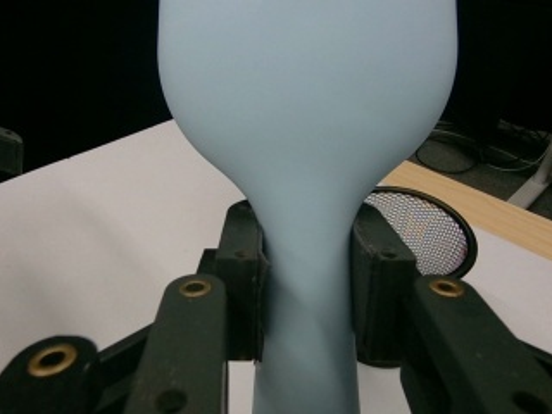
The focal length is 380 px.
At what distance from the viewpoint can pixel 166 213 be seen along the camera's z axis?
402 mm

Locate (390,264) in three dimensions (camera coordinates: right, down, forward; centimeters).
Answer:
(2.2, 1.1, 7.3)

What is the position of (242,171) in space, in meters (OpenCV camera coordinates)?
(-0.008, -0.008, 0.087)

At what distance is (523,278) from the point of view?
0.33 m

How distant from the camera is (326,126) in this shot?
0.08 metres

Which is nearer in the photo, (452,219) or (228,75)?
(228,75)

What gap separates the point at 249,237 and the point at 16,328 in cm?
30.1

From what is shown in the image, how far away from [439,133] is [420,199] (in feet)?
5.92

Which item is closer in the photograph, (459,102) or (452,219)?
(452,219)

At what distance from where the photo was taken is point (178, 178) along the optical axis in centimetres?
45.4

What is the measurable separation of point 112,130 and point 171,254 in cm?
68.7

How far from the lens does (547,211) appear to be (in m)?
1.44

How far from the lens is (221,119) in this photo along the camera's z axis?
0.08 metres

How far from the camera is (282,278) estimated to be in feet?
0.28

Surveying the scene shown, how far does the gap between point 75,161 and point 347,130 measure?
0.49 m

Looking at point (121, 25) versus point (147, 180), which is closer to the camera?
point (147, 180)

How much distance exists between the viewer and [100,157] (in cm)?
48.8
